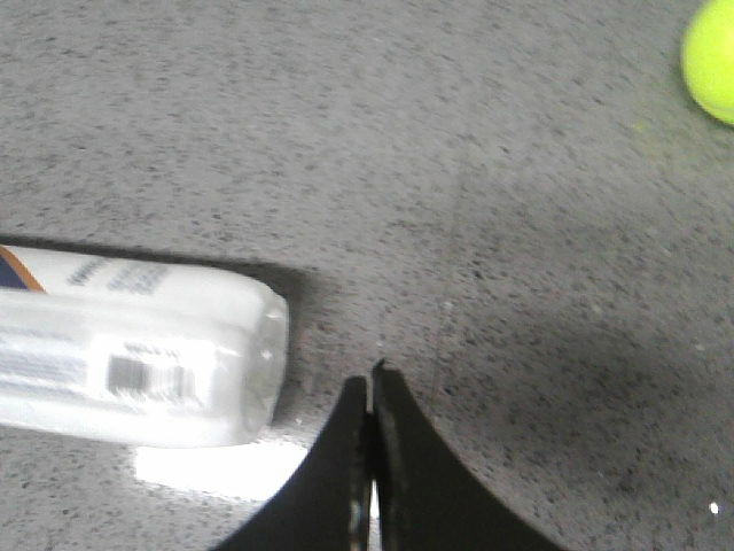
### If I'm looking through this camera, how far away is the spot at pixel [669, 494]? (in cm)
I'd say 23.6cm.

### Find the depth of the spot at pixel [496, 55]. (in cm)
Roughly 28.4cm from the viewpoint.

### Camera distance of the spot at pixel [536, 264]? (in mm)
The depth is 261mm.

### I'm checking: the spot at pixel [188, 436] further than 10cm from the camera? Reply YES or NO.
YES

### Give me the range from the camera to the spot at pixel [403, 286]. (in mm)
Roughly 265mm from the viewpoint.

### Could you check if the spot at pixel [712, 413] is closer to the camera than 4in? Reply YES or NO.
NO

